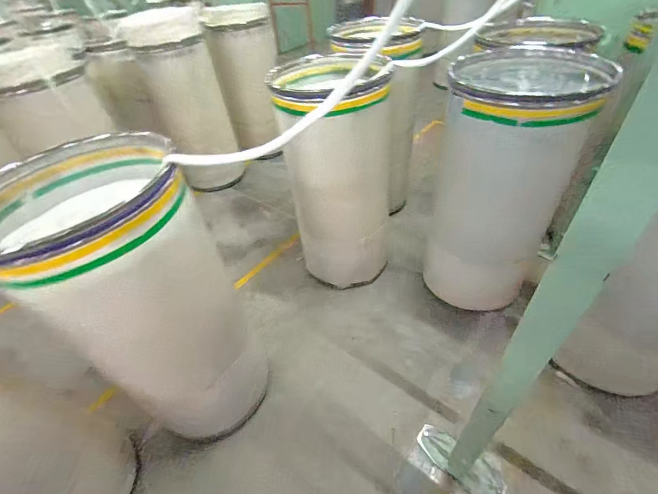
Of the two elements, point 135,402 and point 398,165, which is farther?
point 398,165

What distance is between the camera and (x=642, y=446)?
1157mm

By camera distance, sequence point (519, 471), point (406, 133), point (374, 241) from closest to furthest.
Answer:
point (519, 471), point (374, 241), point (406, 133)

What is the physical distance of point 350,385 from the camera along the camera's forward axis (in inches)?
57.07

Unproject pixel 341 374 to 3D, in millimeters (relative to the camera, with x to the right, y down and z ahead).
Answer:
(55, 579, 1483)

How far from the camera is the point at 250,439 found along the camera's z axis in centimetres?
136.4

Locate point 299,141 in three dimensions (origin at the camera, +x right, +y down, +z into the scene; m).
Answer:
(-0.138, -0.485, 1.503)

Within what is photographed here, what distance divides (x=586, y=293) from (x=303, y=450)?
1345 mm

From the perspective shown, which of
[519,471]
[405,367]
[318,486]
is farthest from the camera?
[405,367]

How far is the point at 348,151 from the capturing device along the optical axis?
145.7cm

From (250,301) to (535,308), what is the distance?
1.500 metres

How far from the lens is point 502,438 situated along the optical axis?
131.3 cm

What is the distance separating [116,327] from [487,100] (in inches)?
63.88

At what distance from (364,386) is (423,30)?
6.073 ft

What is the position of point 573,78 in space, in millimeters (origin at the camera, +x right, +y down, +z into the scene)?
(874, -603, 1171)

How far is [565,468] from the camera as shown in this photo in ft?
3.845

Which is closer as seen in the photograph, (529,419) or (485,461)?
(485,461)

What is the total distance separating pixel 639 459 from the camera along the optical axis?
1.114 metres

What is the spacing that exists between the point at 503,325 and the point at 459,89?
3.335 ft

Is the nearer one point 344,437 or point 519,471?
point 519,471

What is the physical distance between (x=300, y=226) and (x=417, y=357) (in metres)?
0.912

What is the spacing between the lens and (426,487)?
3.850 ft

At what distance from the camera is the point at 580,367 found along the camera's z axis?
1357 mm
